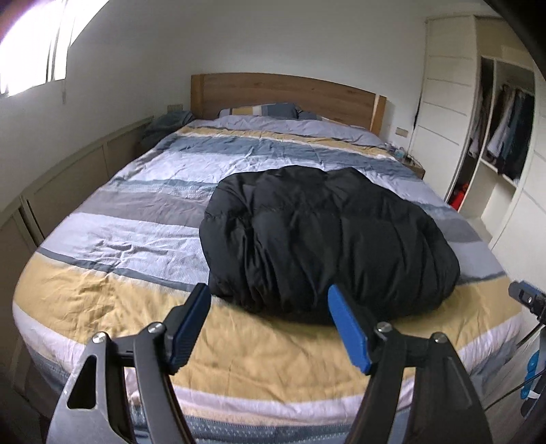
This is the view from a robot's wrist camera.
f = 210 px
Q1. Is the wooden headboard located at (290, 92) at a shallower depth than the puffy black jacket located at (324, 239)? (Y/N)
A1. N

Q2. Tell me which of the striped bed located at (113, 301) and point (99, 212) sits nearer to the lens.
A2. The striped bed located at (113, 301)

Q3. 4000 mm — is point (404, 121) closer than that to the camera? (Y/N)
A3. Y

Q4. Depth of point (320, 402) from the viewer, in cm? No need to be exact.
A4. ~23 cm

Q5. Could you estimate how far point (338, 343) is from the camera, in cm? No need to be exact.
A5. ~31 cm

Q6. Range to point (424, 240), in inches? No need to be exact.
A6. ~14 in

